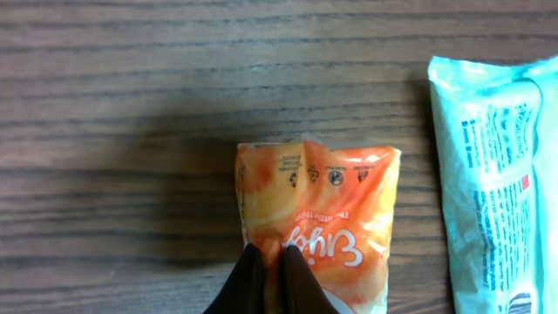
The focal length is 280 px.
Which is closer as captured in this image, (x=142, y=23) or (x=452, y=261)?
(x=142, y=23)

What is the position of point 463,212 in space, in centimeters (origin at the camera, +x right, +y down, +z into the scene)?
(7.2, 2.2, 10.8)

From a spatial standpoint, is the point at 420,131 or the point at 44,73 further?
the point at 420,131

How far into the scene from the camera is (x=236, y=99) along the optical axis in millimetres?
103

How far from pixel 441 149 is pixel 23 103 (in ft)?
0.481

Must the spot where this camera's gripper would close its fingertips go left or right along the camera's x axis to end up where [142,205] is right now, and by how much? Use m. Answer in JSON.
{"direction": "left", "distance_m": 0.047}

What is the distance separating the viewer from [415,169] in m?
0.119

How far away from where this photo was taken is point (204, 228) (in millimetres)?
105

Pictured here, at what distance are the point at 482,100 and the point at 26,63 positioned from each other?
151 mm

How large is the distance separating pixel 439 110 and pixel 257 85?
6.7 centimetres

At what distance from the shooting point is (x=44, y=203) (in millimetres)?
94

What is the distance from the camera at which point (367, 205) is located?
3.92 inches

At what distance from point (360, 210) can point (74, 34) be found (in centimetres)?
11.3

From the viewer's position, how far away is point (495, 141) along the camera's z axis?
0.315 ft

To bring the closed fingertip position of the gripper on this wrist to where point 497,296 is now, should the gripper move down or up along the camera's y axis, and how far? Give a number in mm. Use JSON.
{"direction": "down", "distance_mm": 19}

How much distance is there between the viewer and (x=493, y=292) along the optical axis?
106 mm

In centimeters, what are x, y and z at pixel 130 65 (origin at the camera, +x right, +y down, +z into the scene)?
(-5.0, -3.1, 9.6)

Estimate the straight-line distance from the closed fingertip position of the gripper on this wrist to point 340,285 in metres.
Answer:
0.026

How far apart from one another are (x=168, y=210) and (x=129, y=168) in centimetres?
2.0

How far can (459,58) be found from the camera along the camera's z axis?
0.119m

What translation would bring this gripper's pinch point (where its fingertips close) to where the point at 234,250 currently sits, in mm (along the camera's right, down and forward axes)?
(-16, 1, 13)

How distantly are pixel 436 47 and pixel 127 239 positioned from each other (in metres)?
0.142

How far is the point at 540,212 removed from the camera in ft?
0.345

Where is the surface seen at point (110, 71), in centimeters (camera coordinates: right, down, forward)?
(-5.6, -2.9, 9.5)
